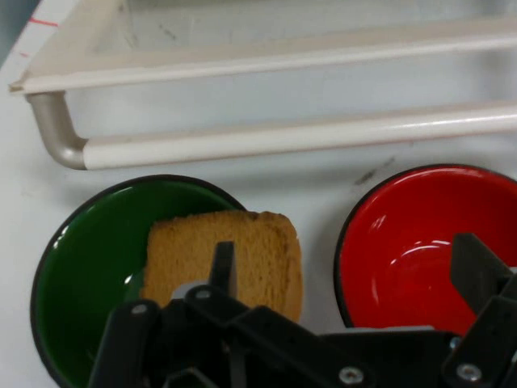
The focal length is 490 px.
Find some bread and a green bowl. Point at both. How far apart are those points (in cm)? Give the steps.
Bread: pixel (182, 242), depth ≈ 32.4 cm
Green bowl: pixel (90, 268), depth ≈ 33.8 cm
Offset in the image plane ≈ 6.7 cm
Depth offset = 33.8 - 32.4 = 1.4 cm
Distance = √(offset in the image plane² + depth offset²) = √(6.7² + 1.4²) = 6.8 cm
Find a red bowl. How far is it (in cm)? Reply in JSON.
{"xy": [392, 282], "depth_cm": 34.3}
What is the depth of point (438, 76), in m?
0.42
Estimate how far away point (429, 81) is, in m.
0.41
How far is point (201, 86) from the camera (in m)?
0.43
